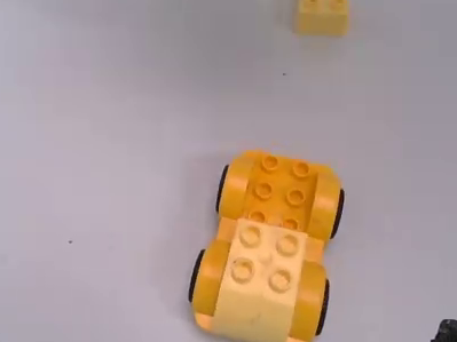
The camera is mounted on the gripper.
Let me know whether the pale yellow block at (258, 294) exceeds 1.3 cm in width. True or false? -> true
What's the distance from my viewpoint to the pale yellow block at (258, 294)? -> 18.2 cm
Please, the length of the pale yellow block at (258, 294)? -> 5.0 cm
